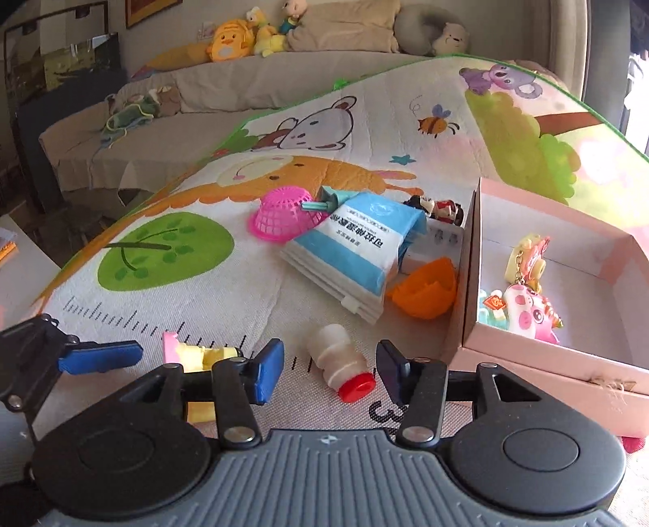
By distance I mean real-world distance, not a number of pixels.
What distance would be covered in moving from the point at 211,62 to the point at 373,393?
5.736ft

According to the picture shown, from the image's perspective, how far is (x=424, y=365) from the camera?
0.306 ft

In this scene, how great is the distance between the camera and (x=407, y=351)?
0.625ft

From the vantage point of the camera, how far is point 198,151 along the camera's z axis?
791 millimetres

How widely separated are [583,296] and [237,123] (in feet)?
3.794

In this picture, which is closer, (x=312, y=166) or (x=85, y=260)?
(x=85, y=260)

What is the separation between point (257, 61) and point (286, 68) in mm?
171

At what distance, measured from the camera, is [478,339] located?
12.5 cm

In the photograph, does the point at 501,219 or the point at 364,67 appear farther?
the point at 364,67

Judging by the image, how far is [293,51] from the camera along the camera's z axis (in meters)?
1.042

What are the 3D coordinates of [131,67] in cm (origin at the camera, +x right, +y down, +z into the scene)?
(-152.8, -160.3, 155.2)

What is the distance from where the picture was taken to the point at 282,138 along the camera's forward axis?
2.189 feet

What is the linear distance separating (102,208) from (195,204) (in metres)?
1.256

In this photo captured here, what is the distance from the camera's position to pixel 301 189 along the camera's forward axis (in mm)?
297

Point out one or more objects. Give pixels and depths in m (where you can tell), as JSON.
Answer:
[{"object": "orange half shell", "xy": [426, 291], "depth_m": 0.189}, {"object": "red cap", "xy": [357, 388], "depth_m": 0.156}, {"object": "pink mesh basket", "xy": [283, 219]}, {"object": "open pink box", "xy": [470, 283]}, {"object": "teal tube", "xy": [324, 206], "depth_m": 0.280}]

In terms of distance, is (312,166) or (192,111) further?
(192,111)

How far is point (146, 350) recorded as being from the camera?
0.183m

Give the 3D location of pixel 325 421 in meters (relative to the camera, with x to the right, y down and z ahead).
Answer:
(-0.002, 0.083, 0.156)
